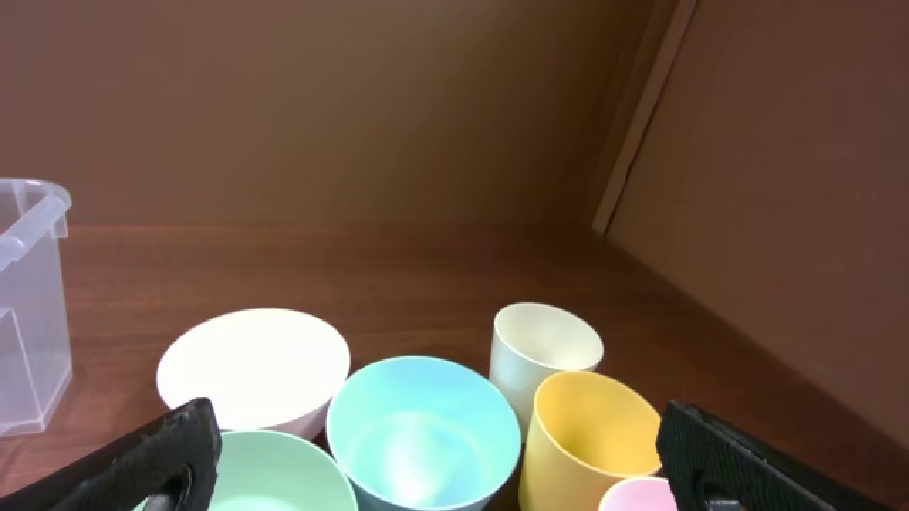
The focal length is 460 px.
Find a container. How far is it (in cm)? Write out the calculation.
Pixel: (36, 359)
Edge pixels: (36, 180), (36, 432)
Size in the image = 432 - 180 = 252 px
Real size ≈ 15.8 cm
Depth = focal length × real size / size in the image = 460 × 15.8 / 252 = 28.8 cm
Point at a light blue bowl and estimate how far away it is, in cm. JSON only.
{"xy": [423, 433], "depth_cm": 33.2}
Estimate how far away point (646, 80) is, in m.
0.68
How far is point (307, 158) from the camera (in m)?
0.58
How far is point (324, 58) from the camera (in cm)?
53.6
